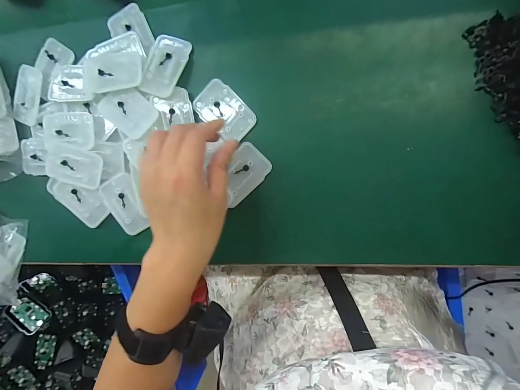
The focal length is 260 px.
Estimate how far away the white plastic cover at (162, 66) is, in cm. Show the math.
Edges: (175, 37), (154, 96)
Real size ≈ 6.8 cm
Apparent size = √((175 - 154)² + (96 - 37)²) = 63 px
Distance from the camera = focal length · real size / apparent size = 260 · 6.8 / 63 = 28.1 cm
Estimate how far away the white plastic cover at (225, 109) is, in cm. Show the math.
Edges: (201, 91), (248, 133)
Real size ≈ 6.9 cm
Apparent size = √((248 - 201)² + (133 - 91)²) = 63 px
Distance from the camera = focal length · real size / apparent size = 260 · 6.9 / 63 = 28.5 cm
